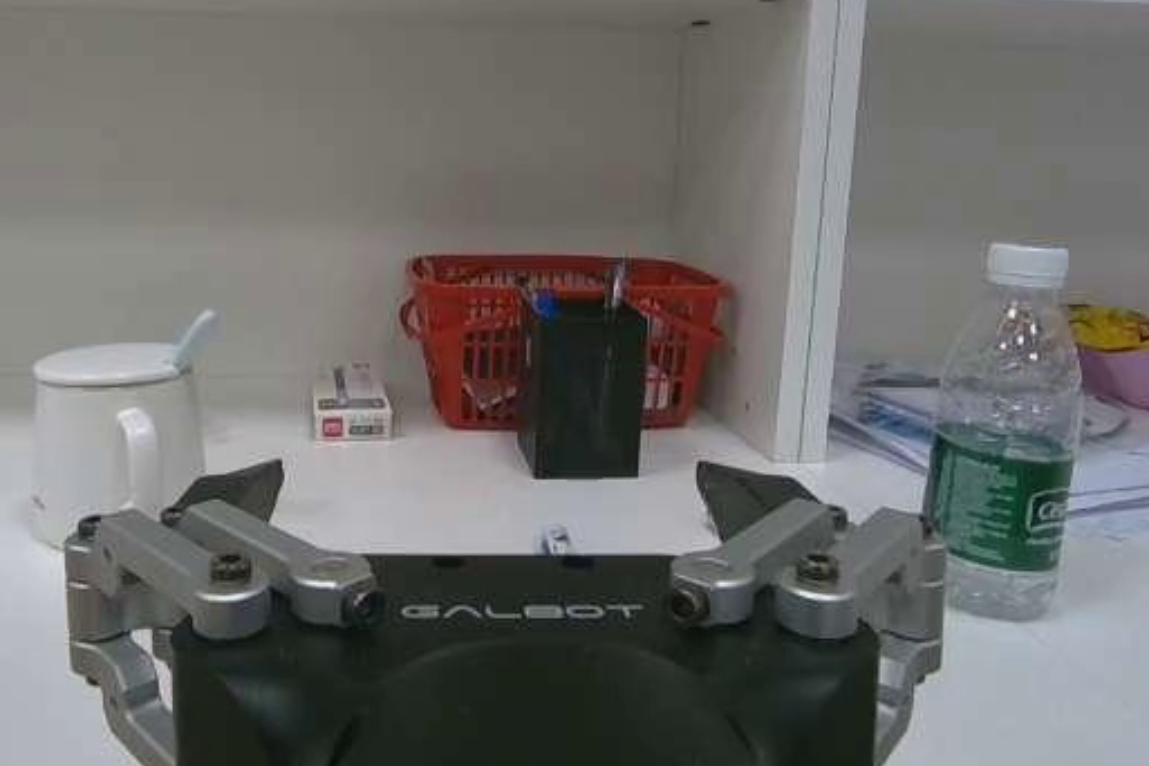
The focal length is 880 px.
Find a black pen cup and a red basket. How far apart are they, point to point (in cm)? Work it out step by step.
Black pen cup: at (583, 388), depth ≈ 56.6 cm
Red basket: at (478, 359), depth ≈ 65.1 cm
Difference in the image plane ≈ 6.6 cm
Depth difference = 65.1 − 56.6 = 8.5 cm
Total distance = √(difference in the image plane² + depth difference²) = √(6.6² + 8.5²) = 10.8 cm
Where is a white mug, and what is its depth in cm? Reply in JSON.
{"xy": [113, 440], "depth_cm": 44.2}
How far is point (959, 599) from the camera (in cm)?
41.6
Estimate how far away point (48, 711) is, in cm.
32.8
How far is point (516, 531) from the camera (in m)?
0.497
